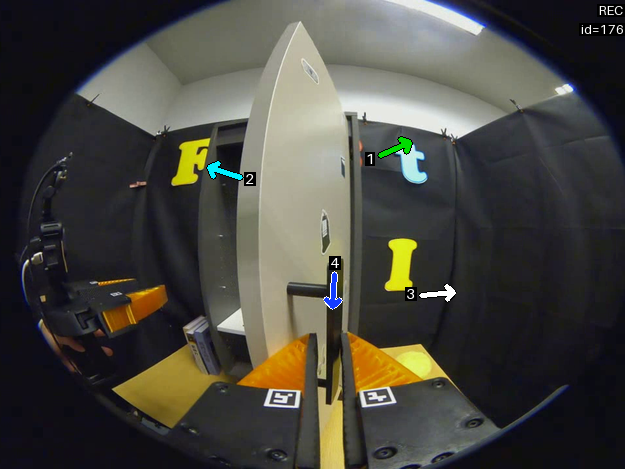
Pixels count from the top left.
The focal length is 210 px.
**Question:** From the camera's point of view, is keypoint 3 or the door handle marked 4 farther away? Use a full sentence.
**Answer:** Between the door handle marked 4 and keypoint 3, the one lying at greater depth is keypoint 3.

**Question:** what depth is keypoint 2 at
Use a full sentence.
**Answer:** In this image, the depth of keypoint 2 is roughly 40.7 cm.

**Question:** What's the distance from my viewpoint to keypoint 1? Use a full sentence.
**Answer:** Keypoint 1 is at a depth of 101.8 cm.

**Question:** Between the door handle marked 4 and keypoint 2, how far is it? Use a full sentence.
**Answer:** distance from keypoint 2 to the door handle marked 4 is roughly 43.3 cm

